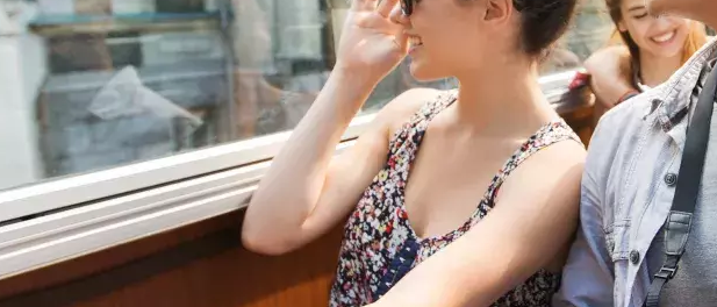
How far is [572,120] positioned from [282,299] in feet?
4.75

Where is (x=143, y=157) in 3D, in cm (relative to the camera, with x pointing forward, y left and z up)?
(185, 45, -1)

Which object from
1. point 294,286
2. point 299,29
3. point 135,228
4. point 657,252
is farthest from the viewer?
point 299,29

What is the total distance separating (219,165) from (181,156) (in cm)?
8

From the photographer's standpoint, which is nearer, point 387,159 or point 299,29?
point 387,159

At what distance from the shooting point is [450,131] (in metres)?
1.81

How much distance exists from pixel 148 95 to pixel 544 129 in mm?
1037

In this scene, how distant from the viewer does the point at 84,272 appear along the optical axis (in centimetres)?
159

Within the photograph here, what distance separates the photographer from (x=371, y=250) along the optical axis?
1.71 metres

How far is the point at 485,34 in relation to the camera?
5.69 ft

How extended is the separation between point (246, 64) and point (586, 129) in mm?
1334

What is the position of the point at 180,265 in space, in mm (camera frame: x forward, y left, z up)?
(1763, 354, -225)

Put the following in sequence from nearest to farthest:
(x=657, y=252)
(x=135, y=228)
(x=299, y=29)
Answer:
(x=657, y=252), (x=135, y=228), (x=299, y=29)

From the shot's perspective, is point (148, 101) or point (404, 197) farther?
point (148, 101)

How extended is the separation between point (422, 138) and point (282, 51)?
0.79 metres

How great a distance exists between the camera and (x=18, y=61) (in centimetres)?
199

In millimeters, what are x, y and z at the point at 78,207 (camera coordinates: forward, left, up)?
(1577, 496, -94)

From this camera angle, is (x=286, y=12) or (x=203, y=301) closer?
(x=203, y=301)

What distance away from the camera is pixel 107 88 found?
83.5 inches

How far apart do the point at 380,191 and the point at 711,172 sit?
0.76 m

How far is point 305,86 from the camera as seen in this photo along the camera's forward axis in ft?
8.13

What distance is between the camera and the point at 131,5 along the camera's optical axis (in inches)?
87.6

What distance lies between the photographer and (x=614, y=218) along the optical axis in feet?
4.33
